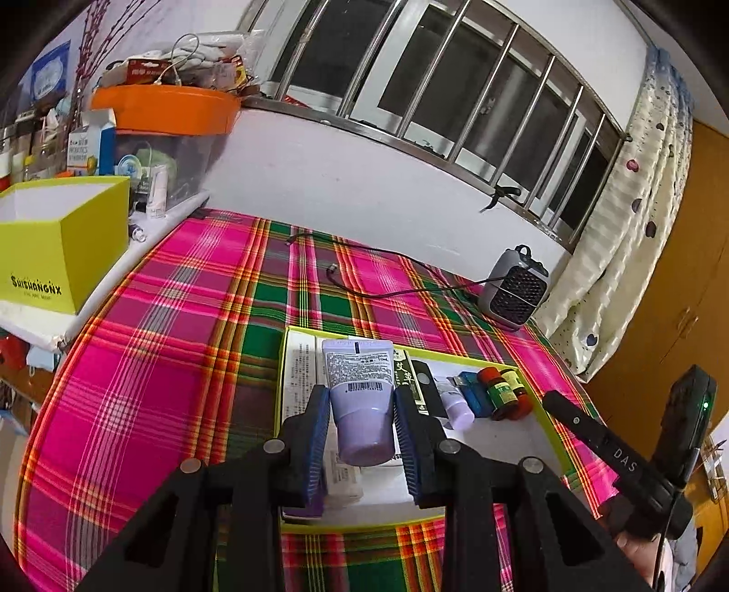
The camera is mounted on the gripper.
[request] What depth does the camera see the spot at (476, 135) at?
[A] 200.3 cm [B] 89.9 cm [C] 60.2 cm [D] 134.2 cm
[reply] [C] 60.2 cm
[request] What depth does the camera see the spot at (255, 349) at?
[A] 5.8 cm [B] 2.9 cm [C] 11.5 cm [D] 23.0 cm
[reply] [D] 23.0 cm
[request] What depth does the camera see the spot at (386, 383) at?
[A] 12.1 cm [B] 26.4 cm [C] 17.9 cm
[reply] [A] 12.1 cm
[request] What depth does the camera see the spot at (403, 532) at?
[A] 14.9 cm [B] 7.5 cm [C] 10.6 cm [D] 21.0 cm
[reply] [A] 14.9 cm
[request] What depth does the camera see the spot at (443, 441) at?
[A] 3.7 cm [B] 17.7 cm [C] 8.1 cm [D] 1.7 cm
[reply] [C] 8.1 cm
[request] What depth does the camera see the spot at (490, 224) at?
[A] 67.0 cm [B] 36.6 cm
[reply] [A] 67.0 cm
